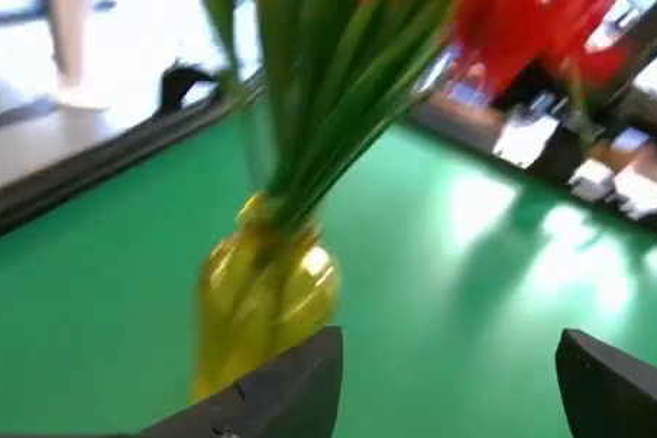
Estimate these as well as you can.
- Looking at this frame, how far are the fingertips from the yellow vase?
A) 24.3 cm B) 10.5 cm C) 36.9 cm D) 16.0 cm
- B
